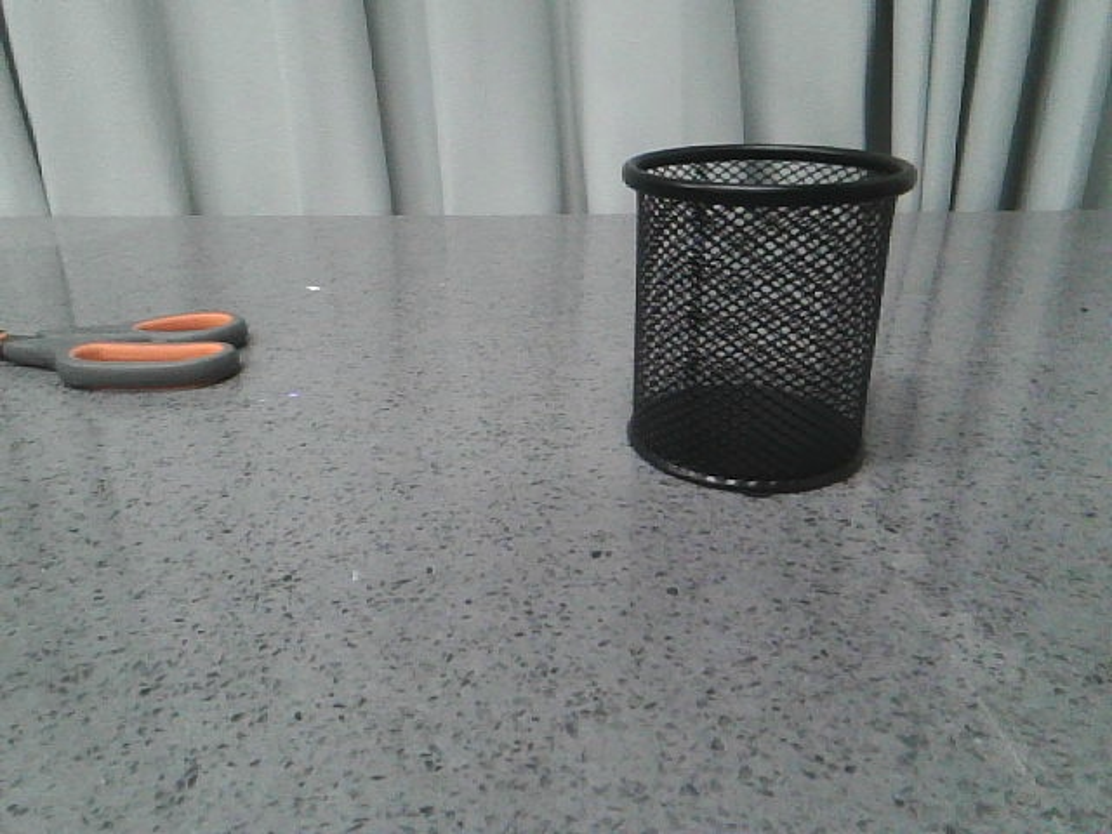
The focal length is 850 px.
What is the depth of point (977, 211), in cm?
69.4
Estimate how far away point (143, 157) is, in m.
0.65
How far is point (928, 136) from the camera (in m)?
0.66
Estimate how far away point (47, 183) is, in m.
0.66
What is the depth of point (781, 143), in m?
0.69
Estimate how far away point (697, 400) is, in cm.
26.7
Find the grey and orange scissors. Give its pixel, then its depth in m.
(176, 350), 0.374 m
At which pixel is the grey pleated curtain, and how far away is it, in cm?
(108, 106), 63.7 cm
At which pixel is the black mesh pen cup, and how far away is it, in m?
(760, 306), 0.249 m
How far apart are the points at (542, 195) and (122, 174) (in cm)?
32.3
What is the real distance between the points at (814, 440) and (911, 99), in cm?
49.8
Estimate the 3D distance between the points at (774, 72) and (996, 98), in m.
0.17
